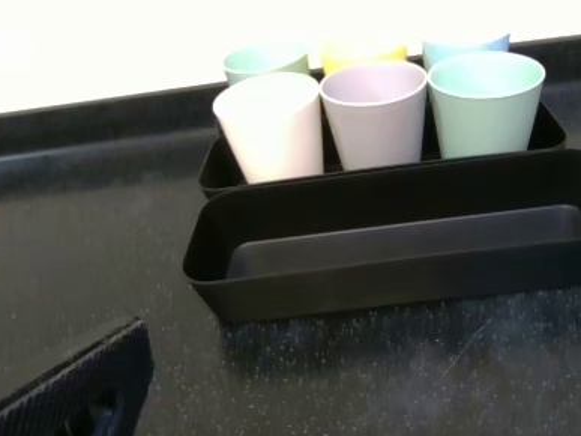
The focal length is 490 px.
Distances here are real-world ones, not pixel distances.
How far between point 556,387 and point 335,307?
4.94 inches

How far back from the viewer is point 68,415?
0.255 feet

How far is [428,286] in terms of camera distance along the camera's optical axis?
27.3 cm

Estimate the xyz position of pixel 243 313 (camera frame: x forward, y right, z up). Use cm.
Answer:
(29.8, -2.6, -5.7)

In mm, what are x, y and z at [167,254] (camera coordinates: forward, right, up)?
(379, -90, -27)

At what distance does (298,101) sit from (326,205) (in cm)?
8.3

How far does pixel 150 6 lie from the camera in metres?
0.477

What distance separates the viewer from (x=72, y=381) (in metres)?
0.079

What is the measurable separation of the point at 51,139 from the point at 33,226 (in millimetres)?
139

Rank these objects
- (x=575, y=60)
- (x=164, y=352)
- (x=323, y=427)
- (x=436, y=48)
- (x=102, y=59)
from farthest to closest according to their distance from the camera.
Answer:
1. (x=102, y=59)
2. (x=575, y=60)
3. (x=436, y=48)
4. (x=164, y=352)
5. (x=323, y=427)

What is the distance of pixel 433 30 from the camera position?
1.462 feet

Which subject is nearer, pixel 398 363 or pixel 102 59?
pixel 398 363

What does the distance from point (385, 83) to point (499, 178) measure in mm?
112

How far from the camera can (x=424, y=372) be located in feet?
0.823

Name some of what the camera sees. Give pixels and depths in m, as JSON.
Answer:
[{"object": "empty black tray", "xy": [412, 241], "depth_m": 0.329}]

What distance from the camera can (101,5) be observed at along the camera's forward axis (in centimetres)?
48.2

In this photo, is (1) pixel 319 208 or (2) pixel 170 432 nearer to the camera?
(2) pixel 170 432

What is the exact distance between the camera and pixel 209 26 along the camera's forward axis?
0.482 meters
